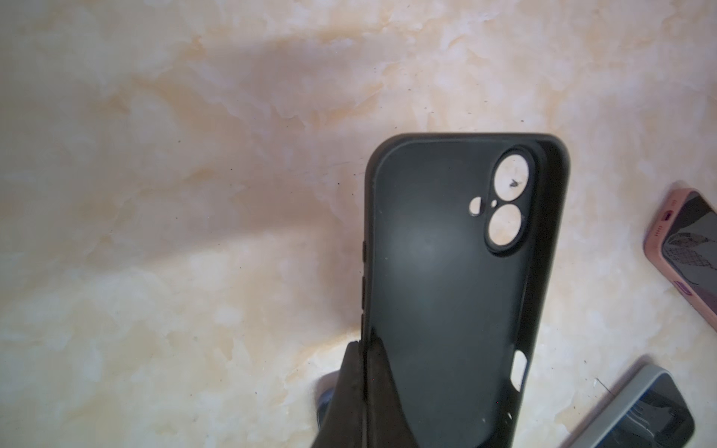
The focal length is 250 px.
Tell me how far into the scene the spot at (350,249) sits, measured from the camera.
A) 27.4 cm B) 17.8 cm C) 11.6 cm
B)
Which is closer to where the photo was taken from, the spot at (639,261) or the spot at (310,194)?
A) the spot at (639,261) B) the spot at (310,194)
B)
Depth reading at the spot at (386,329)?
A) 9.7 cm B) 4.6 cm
A)
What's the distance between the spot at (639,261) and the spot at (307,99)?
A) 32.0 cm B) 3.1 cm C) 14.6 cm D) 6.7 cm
A)
